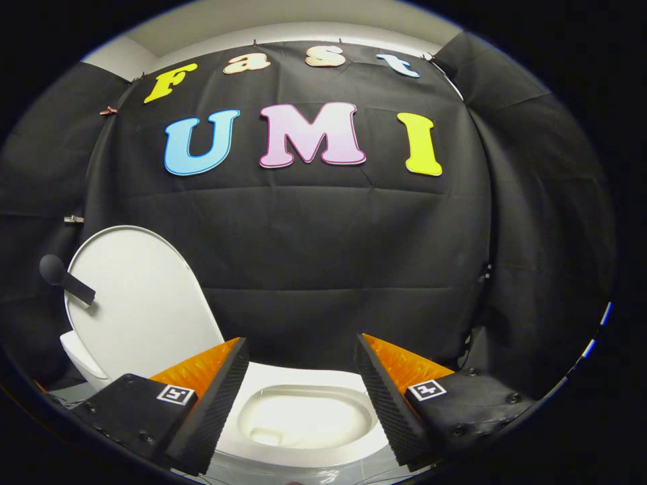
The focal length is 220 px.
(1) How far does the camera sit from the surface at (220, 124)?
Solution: around 0.675 m
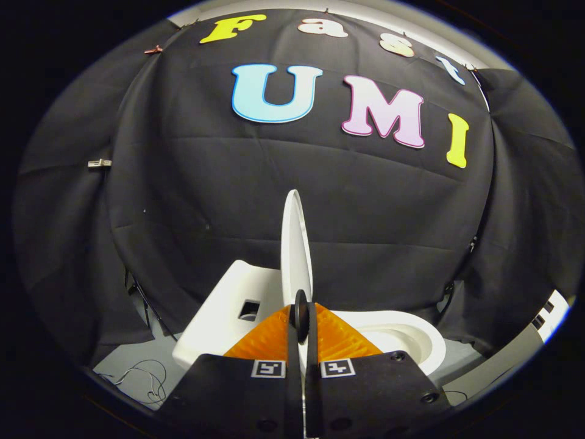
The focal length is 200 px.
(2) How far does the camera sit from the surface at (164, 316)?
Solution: around 0.886 m
